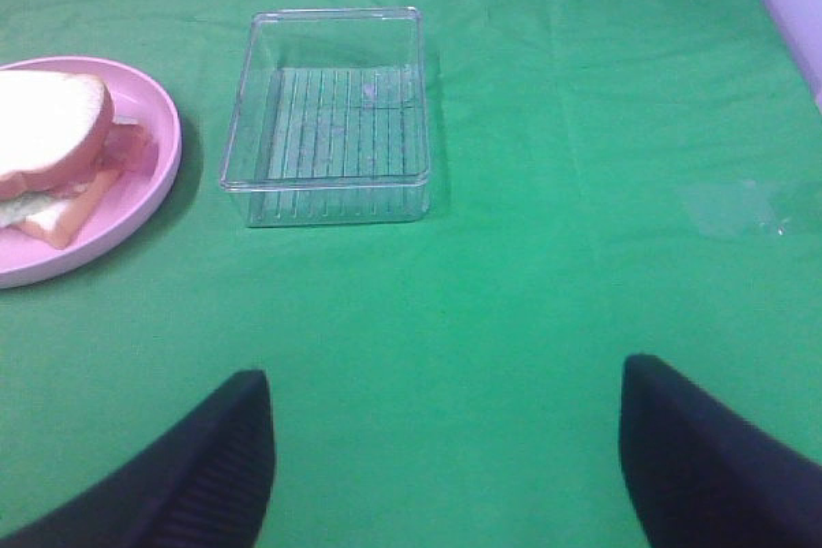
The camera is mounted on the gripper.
Euclidean distance to the sandwich at [68, 148] from fingertips	39.2 centimetres.
the plate at [29, 260] forward distance from tips along the approach axis	29.9 centimetres.
the plate at [29, 260] left-right offset from the jaws	24.8 centimetres to the left.
